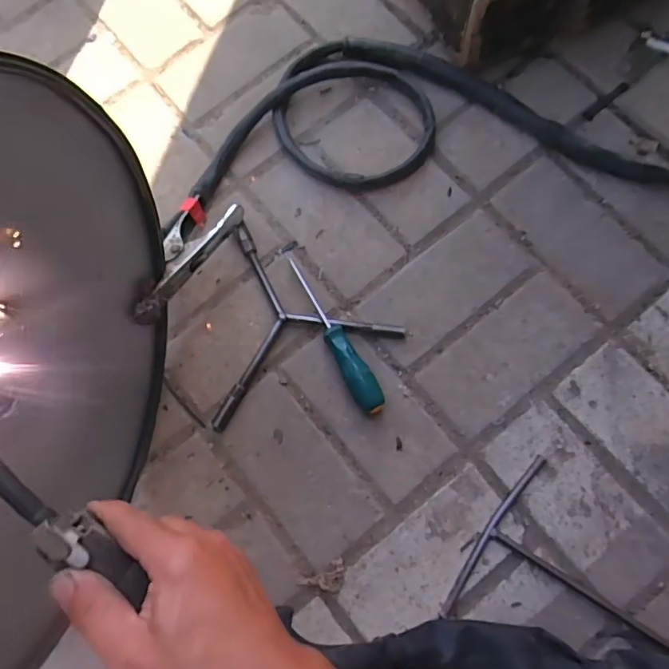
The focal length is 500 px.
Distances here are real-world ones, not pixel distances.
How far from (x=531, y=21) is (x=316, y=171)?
291 millimetres

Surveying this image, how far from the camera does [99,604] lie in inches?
9.71

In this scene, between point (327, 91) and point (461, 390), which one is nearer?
point (461, 390)

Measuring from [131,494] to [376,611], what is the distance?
0.879 feet

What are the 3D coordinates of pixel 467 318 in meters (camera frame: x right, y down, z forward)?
(0.143, -0.018, 0.538)

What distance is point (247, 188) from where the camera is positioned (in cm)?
59.1

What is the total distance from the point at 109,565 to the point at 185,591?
0.053m

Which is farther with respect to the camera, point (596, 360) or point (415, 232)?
point (415, 232)

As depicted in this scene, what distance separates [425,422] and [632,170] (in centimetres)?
34.7

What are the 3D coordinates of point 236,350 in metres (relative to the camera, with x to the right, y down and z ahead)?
(-0.107, 0.017, 0.549)

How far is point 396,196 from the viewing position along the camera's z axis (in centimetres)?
57.8

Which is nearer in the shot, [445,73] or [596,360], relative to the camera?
[596,360]

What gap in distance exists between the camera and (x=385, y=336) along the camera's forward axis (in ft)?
1.762

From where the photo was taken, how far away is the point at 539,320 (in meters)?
0.530

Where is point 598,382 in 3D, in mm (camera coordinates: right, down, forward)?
(269, 49, 510)

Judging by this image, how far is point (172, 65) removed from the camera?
637 mm

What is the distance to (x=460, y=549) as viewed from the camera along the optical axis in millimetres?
486

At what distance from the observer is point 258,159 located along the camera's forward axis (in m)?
0.594

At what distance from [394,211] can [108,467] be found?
40.8cm

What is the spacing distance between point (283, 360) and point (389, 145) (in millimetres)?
280

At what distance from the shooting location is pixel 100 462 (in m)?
0.492
